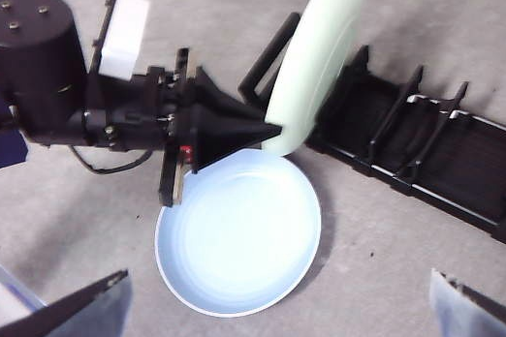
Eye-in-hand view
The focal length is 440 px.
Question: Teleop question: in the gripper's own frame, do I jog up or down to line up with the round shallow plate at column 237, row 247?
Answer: Down

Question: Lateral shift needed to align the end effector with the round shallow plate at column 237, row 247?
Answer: Left by 0.063 m

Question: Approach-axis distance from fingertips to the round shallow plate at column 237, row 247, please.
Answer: 0.347 m

